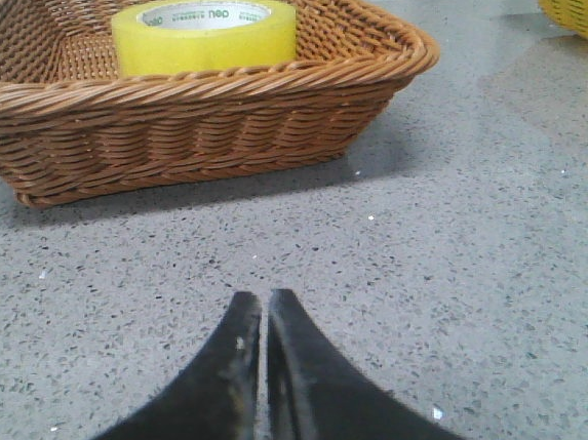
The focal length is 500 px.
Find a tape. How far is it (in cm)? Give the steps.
Location: (217, 32)
Edges: (114, 40), (295, 25)
Size in pixels = √((295 - 114)² + (40 - 25)²) = 182 px
Physical size ≈ 10.3 cm
Distance from the camera = focal length · physical size / size in pixels = 500 · 10.3 / 182 = 28.3 cm
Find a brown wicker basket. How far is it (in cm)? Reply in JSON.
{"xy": [30, 98], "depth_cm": 19.2}
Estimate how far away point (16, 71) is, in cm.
31.8
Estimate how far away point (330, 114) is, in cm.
24.0
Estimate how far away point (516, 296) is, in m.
0.193
